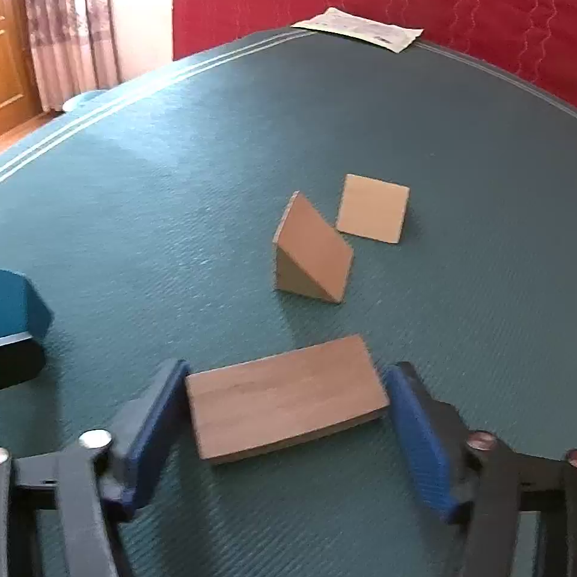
Operator: closest to cam between the light wooden triangular wedge and the brown flat wooden block at (286, 406)? Answer in a sentence.
Robot: Of the light wooden triangular wedge and the brown flat wooden block at (286, 406), the shallower in depth is the brown flat wooden block.
Operator: distance camera the white paper sheet
(in cm) Answer in a sentence.
Robot: The scene depth at the white paper sheet is 39 cm.
Operator: Let's figure out how wide the light wooden square block at (374, 208) is. (in cm) Answer in a sentence.
Robot: In reality, the light wooden square block at (374, 208) is 3 cm wide.
Operator: How far is the teal mat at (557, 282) from where the picture was taken? (in cm) Answer in a sentence.
Robot: Relative to the camera, the teal mat sits at a depth of 15 cm.
